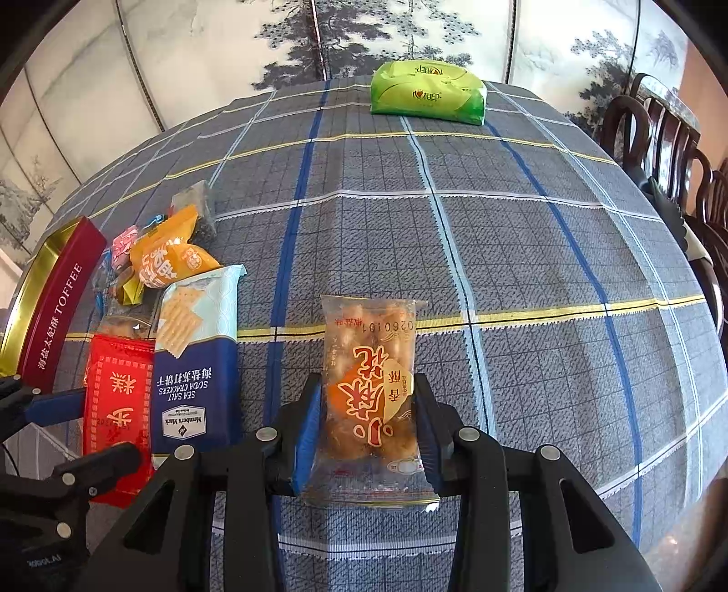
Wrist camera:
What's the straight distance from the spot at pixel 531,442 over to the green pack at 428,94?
approximately 0.328m

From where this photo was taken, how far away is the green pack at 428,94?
approximately 0.236m

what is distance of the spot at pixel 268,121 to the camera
approximately 0.304m

